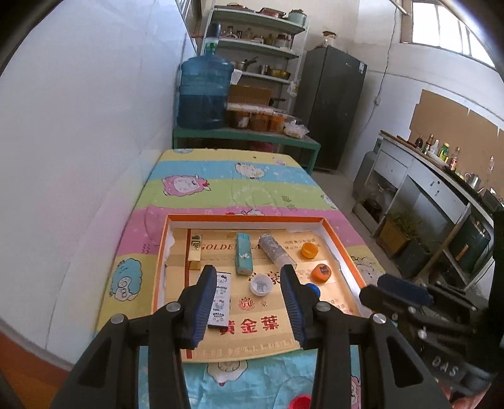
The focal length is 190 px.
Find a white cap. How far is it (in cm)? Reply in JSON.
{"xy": [260, 285], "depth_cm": 25.7}
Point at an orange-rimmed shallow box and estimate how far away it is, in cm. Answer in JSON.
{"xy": [339, 241], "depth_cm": 32.5}
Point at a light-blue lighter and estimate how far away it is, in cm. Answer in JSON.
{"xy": [243, 256], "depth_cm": 28.3}
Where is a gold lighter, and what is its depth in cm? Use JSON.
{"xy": [195, 252], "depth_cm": 26.8}
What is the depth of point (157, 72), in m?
0.397
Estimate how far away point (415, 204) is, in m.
1.137
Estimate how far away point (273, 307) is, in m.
0.240
